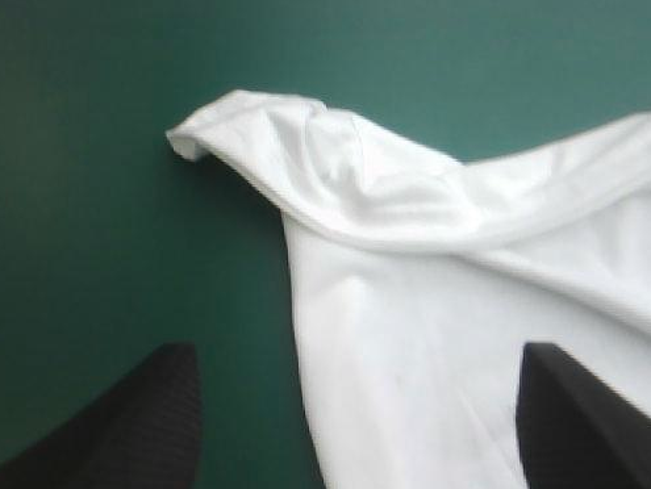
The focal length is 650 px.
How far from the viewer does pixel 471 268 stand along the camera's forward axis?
1.063ft

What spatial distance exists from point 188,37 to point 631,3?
0.24 m

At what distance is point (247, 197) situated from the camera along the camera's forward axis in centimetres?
33.3

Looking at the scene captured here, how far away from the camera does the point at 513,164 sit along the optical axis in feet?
1.06

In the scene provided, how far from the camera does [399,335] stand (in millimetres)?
318

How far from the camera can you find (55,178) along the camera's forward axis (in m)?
0.34

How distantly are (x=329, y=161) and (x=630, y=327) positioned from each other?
17.1 centimetres

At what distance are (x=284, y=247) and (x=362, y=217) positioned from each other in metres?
0.04

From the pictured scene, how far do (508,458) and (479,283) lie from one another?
0.270 ft

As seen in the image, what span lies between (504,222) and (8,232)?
0.24m

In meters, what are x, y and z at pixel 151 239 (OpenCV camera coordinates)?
(-0.086, -0.002, 0.329)

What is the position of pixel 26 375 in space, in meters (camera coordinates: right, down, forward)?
(-0.139, 0.061, 0.317)

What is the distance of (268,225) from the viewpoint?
33.1 centimetres

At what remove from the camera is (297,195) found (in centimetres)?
30.9

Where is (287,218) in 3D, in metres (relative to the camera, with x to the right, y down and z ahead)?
(-0.019, -0.013, 0.319)

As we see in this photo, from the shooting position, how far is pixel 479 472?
0.30 meters

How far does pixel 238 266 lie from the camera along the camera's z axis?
12.87 inches

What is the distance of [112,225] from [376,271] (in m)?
0.13
